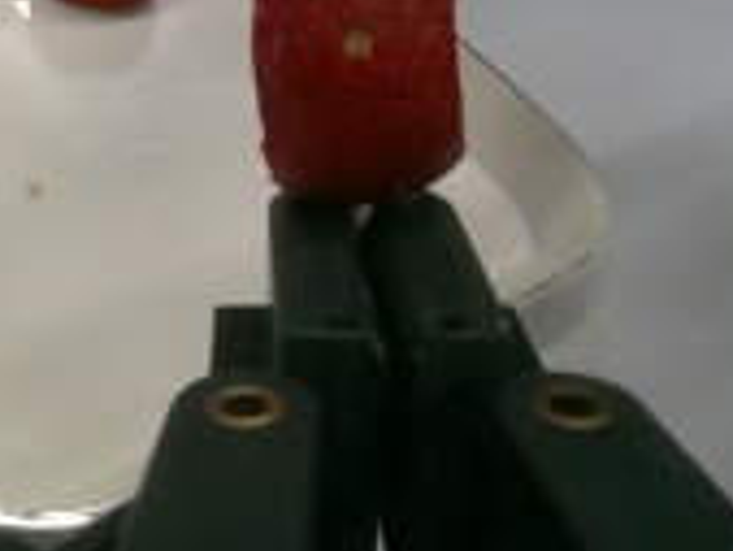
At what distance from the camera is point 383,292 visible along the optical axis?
88 millimetres

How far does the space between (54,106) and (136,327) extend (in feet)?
0.187

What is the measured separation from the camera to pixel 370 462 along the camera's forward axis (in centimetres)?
8.1

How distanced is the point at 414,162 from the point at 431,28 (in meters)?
0.014

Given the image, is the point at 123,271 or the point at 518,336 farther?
the point at 123,271

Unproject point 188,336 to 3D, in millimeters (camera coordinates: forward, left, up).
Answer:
(164, 32, -11)

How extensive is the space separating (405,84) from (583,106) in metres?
0.177

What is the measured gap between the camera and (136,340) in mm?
160

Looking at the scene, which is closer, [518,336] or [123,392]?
[518,336]

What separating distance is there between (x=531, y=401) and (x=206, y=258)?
11.3 cm

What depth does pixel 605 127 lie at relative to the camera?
250mm

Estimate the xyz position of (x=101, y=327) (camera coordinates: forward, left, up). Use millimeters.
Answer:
(160, 46, -9)

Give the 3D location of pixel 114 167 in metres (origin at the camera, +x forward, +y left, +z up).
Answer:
(0.184, 0.051, 0.022)

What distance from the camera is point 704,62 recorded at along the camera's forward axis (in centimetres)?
28.7

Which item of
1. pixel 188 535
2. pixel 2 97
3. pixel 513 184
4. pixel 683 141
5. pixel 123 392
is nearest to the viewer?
pixel 188 535

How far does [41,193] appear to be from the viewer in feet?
0.569

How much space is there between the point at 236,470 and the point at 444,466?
0.067 feet

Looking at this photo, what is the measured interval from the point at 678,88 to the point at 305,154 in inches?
8.19

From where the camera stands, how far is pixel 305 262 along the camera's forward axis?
0.088 m

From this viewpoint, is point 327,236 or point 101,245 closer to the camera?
point 327,236

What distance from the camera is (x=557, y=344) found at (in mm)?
195

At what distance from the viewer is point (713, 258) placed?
0.748ft

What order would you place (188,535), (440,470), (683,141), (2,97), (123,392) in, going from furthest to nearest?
(683,141)
(2,97)
(123,392)
(440,470)
(188,535)
